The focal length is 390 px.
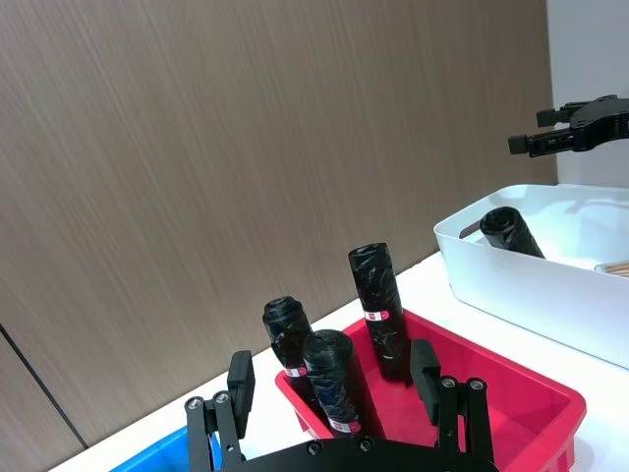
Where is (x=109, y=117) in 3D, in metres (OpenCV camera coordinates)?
(-0.244, -0.133, 0.454)

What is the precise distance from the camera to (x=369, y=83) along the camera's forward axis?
59.9 centimetres

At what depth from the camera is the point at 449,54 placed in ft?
2.150

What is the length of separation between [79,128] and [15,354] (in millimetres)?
275

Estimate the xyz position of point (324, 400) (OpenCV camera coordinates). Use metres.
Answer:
(0.007, 0.131, 0.297)

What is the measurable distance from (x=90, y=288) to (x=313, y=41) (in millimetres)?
442

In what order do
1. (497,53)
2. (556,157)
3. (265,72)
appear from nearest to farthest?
1. (265,72)
2. (497,53)
3. (556,157)

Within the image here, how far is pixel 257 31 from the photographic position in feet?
1.679

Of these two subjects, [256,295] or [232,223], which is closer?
[232,223]

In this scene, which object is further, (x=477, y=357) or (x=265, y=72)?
(x=265, y=72)

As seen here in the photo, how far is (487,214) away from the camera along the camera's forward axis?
1.582 ft

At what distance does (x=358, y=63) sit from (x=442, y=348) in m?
0.422

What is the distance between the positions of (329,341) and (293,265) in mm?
308

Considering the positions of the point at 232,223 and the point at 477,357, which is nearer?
the point at 477,357

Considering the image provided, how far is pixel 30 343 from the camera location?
455mm

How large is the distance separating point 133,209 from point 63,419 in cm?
27.9

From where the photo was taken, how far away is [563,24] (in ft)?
2.342

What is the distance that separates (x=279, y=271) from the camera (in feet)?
1.932

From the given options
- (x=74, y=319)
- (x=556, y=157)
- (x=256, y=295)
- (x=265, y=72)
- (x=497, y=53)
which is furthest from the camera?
(x=556, y=157)

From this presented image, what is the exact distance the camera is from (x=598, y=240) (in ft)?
1.753

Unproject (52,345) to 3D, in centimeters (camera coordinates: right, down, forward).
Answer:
(-32.0, 14.0, 46.5)

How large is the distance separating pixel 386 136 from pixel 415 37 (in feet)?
0.534

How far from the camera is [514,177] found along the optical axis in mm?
787
